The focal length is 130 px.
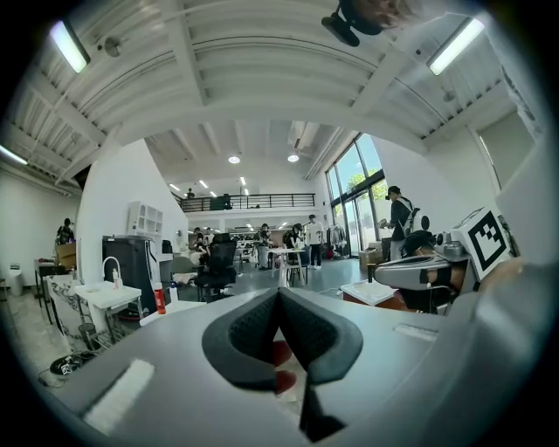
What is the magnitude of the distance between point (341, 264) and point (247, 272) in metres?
3.165

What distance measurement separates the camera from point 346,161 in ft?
15.750

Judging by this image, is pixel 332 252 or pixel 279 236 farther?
pixel 279 236

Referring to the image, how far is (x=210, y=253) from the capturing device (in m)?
2.048

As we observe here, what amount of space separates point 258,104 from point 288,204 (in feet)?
18.657

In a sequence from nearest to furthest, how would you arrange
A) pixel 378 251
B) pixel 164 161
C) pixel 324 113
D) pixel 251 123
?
1. pixel 324 113
2. pixel 378 251
3. pixel 251 123
4. pixel 164 161

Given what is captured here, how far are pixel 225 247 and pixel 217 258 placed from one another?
0.783 feet

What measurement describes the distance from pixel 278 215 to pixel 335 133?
4.417 metres

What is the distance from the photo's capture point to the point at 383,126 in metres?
1.379

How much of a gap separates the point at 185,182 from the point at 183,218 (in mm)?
3557

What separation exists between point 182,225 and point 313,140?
6450 mm

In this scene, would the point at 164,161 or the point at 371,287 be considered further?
the point at 164,161

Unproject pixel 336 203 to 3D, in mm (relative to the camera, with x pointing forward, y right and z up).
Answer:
(5716, 2637, 874)

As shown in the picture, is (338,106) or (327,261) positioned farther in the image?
(327,261)

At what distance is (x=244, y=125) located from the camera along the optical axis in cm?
473.7

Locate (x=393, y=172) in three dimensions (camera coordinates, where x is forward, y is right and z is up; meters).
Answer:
(2.510, 2.795, 1.237)

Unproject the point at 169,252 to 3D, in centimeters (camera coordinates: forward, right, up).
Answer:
(306.3, -312.1, -85.0)

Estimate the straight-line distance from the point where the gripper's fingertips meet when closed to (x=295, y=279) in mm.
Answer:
3098

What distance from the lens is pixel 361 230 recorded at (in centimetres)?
431.9

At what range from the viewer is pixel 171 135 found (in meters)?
4.138

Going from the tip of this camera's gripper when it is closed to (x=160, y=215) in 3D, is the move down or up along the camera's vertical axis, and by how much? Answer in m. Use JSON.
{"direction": "up", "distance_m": 0.255}

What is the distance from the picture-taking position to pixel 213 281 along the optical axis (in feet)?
5.146

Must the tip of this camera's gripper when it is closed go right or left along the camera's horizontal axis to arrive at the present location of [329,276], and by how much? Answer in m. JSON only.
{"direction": "right", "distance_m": 1.227}

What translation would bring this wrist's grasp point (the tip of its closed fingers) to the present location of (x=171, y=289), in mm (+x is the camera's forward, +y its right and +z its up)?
(635, -791, -434)

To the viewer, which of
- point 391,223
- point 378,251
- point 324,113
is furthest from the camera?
point 378,251

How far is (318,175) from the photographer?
658.0cm

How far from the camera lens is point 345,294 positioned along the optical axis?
1028 mm
